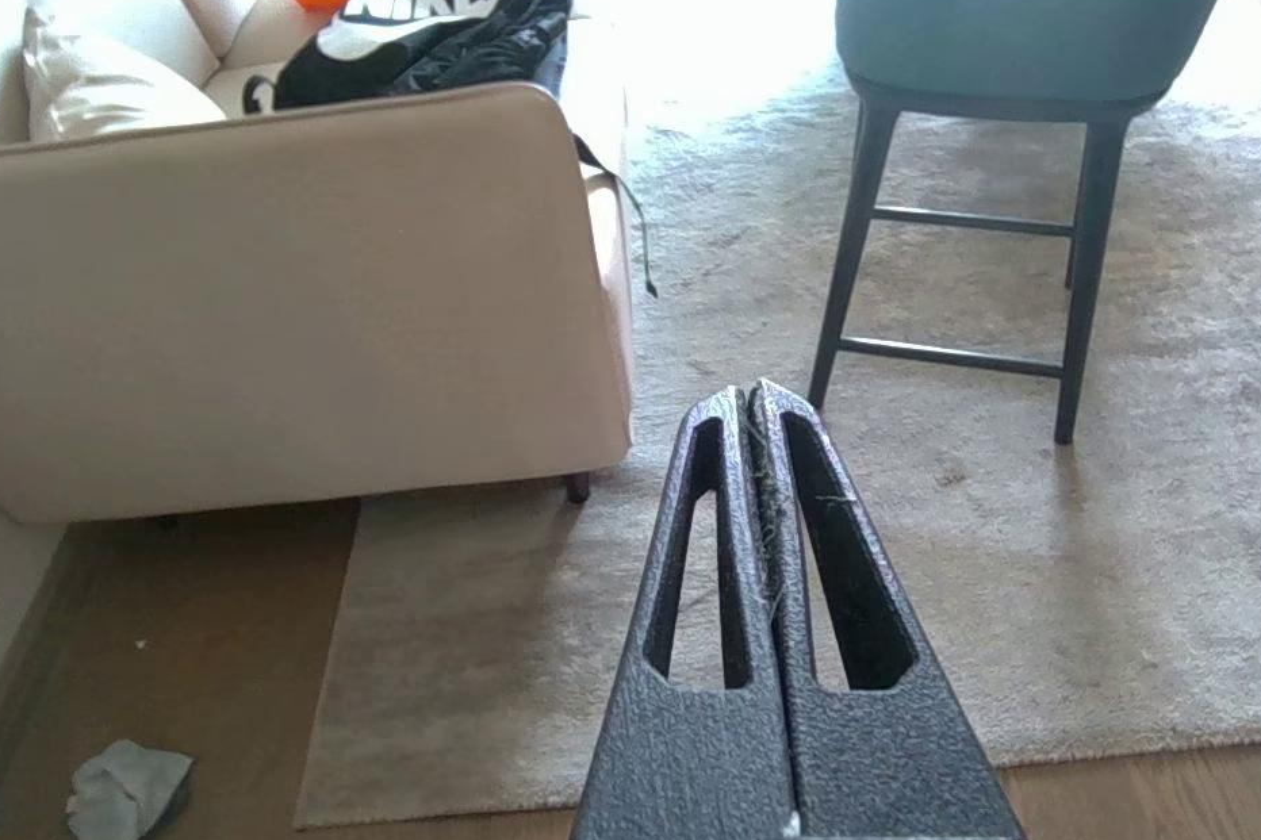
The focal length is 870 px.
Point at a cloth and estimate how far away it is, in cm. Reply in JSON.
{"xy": [123, 794], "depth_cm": 102.4}
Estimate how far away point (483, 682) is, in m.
1.127
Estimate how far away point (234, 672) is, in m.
1.178
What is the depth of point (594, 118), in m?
1.198
